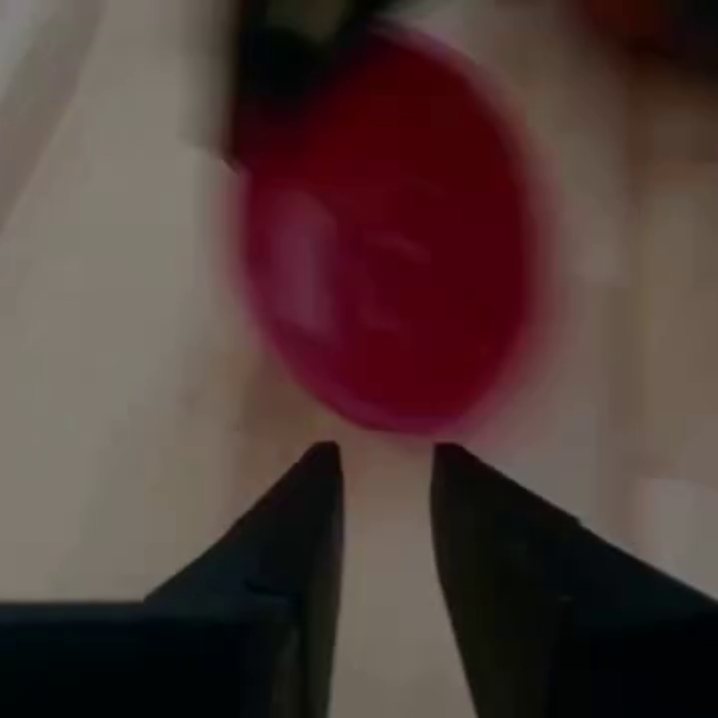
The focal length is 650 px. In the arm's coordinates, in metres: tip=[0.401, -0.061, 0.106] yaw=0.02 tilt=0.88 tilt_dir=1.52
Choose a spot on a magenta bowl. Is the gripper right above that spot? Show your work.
Magenta bowl: pixel (385, 230)
Going straight down, the gripper lands at: (344, 598)
Error right in the picture ≈ 0.005 m
Error up in the picture ≈ 0.083 m
Picture right, in the arm's axes = (cos(yaw), sin(yaw)) = (cos(0.02), sin(0.02)) = (1.000, 0.020)
Picture up, in the arm's axes = (-sin(yaw), cos(yaw)) = (-0.020, 1.000)
Move = error right × picture right + error up × picture up = 0.005 × (1.000, 0.020) + 0.083 × (-0.020, 1.000) = (0.003, 0.083) m
Target = tip + move = (0.401, -0.061) + (0.003, 0.083) = (0.404, 0.022) m
Distance to move = √(0.003² + 0.083²) = 0.083 m
Lined up (within 0.02 m)? 0.083 ≥ 0.02, so no
